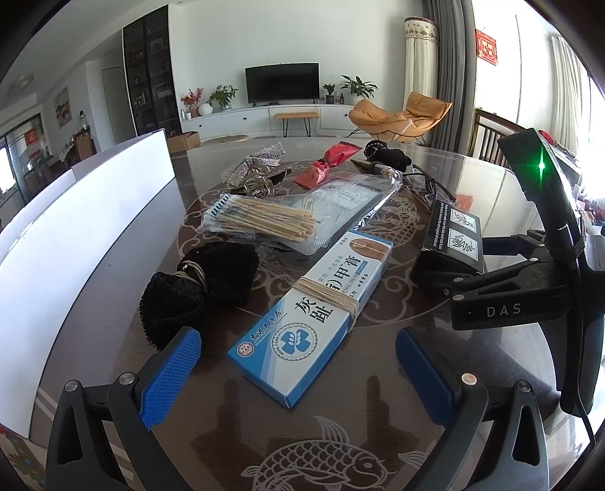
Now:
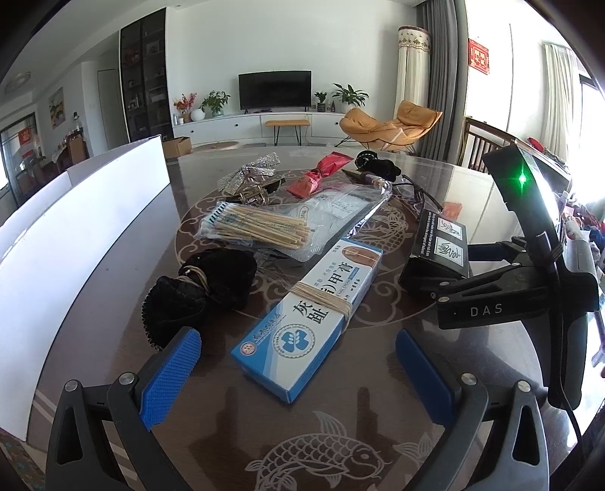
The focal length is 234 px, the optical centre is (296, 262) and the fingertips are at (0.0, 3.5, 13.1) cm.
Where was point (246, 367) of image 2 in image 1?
[243, 369]
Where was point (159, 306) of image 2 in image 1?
[155, 304]
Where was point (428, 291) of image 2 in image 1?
[442, 287]
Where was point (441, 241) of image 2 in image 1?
[455, 233]
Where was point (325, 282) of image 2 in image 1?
[330, 277]
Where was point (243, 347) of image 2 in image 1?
[240, 348]
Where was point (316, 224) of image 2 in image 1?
[322, 215]
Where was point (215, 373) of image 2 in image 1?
[215, 373]
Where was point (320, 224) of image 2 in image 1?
[326, 215]
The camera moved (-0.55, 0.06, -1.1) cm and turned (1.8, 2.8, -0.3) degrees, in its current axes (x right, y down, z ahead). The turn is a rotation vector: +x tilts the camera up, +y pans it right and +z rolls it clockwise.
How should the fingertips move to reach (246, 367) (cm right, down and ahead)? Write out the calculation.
Match in image 1: (243, 369)
Lens distortion: small
With the camera's turn undone = (243, 369) rotated by (-1.8, -2.8, 0.3) degrees = (229, 379)
Disparity in x = 229 − 246 = -17 px
Pixels from centre = 229 − 296 = -67 px
Depth = (focal length × move right − pixels from centre × move ahead) ÷ disparity = (234 × (-0.55) − (-67) × (-1.1)) ÷ (-17) = (-128.7 − 73.7) ÷ (-17) = -202.4 ÷ (-17) = 11.9 cm
Right of the camera ≈ -2.8 cm
Down from the camera ≈ 5.9 cm
From the fingertips = (right, down, depth) − fingertips = (-2.8, 5.9, 11.9) − (0.0, 3.5, 13.1) = (-2.8, 2.4, -1.2) cm
Between the fingers? no
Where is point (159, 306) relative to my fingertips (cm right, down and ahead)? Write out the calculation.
Match in image 1: (155, 304)
Lens distortion: too large to triangulate
Estimated depth ≈ 12.6 cm
Right of the camera ≈ -8.5 cm
Down from the camera ≈ 2.8 cm
From the fingertips = (right, down, depth) − fingertips = (-8.5, 2.8, 12.6) − (0.0, 3.5, 13.1) = (-8.5, -0.7, -0.5) cm
Between the fingers? no
